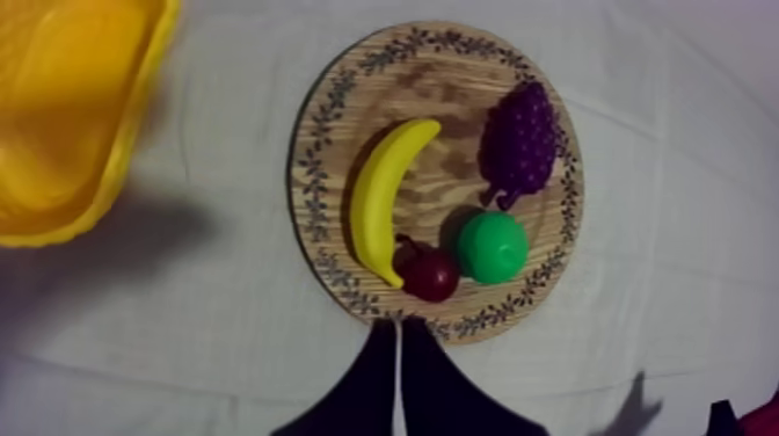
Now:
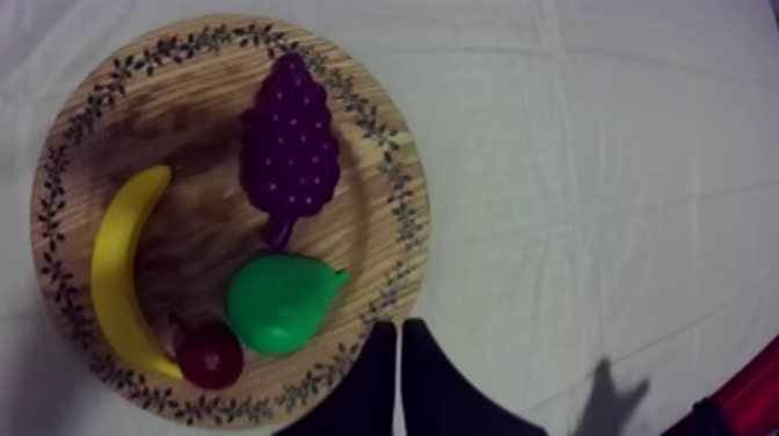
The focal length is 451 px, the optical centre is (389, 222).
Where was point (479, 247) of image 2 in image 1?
[598, 257]
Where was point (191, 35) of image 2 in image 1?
[471, 38]
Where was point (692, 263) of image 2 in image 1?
[710, 323]
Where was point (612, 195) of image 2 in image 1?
[675, 251]
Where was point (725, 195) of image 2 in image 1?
[739, 281]
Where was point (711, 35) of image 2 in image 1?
[754, 160]
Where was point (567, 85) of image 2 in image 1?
[665, 166]
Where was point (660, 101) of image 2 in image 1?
[714, 197]
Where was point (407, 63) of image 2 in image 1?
[584, 117]
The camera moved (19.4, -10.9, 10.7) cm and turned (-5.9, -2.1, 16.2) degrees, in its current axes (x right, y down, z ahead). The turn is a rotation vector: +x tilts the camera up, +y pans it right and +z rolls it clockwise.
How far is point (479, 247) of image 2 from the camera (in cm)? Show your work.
In image 1: (598, 257)
Lens distortion: too large to triangulate
Estimated depth ≈ 39.7 cm
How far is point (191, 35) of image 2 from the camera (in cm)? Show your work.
In image 1: (471, 38)
Lens distortion: too large to triangulate
Estimated depth ≈ 31.1 cm
